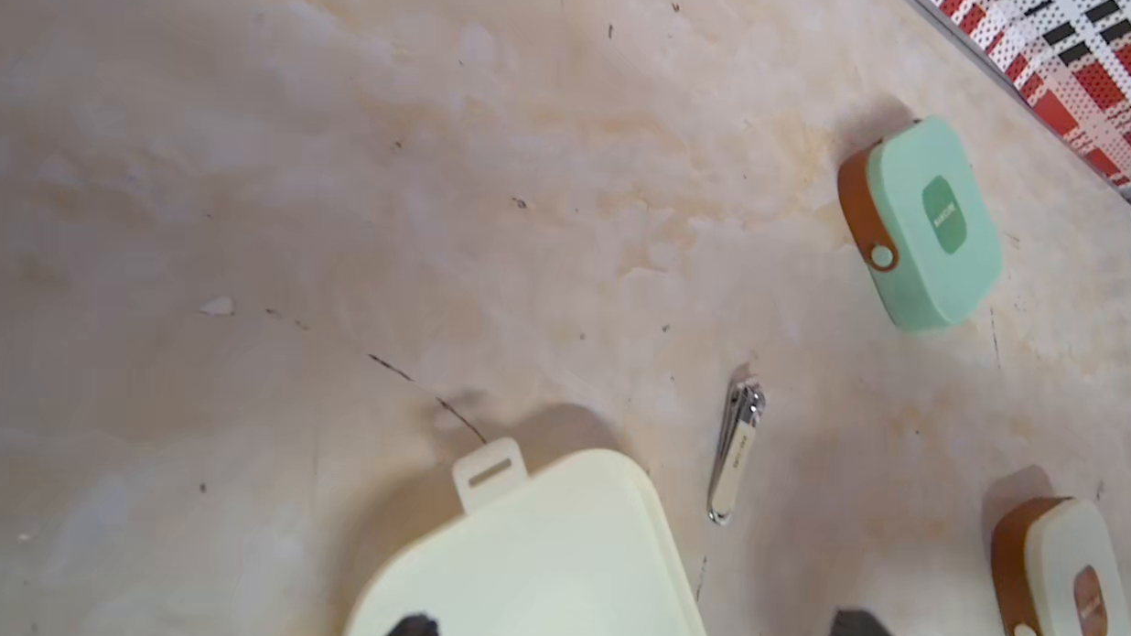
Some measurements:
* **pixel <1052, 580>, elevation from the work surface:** 2.7 centimetres.
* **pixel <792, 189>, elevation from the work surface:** 0.0 centimetres.
